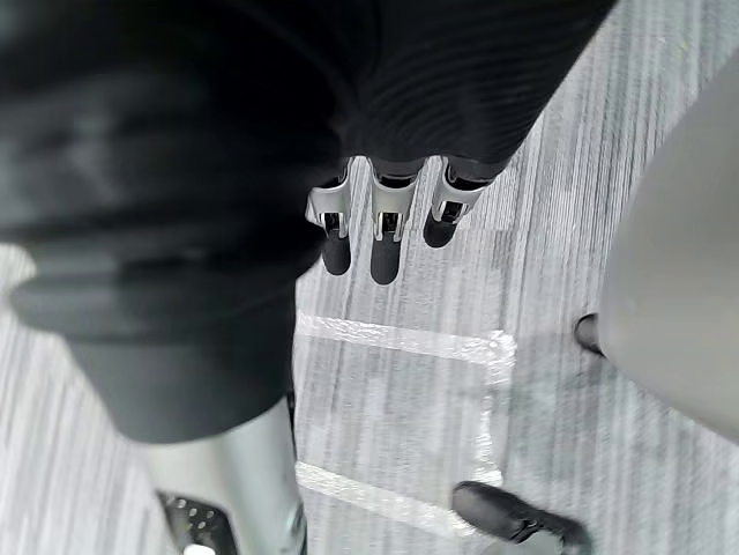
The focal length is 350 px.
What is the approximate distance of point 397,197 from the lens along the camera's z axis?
13.1 cm

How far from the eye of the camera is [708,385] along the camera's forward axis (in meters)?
0.147

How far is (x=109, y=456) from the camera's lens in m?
0.830

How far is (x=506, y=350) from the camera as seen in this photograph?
53.8cm

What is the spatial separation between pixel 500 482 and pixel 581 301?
292 millimetres

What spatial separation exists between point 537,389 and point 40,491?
1.254 meters

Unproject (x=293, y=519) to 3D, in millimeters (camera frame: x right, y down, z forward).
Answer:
(-13, 46, 69)

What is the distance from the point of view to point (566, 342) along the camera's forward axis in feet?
1.676

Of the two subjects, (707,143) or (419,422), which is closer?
(707,143)

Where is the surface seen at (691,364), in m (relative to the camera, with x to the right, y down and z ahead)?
(0.145, 0.033, 0.151)

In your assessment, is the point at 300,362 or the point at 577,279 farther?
the point at 300,362

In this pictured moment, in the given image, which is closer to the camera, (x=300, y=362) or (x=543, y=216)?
(x=543, y=216)

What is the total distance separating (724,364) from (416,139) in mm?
159

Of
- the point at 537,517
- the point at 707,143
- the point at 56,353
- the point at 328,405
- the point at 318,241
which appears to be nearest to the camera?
the point at 318,241

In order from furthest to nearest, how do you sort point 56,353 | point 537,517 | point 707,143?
point 56,353
point 537,517
point 707,143

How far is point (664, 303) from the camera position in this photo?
0.153 metres

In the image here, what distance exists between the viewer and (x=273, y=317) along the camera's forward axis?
5.9 centimetres

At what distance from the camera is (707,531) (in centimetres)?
42.6

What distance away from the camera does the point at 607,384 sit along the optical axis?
19.17 inches

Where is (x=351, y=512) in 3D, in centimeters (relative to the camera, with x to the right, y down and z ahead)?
(-1.3, 37.8, 59.1)

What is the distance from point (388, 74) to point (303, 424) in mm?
666

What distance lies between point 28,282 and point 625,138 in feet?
2.223

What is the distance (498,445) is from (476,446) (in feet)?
0.104
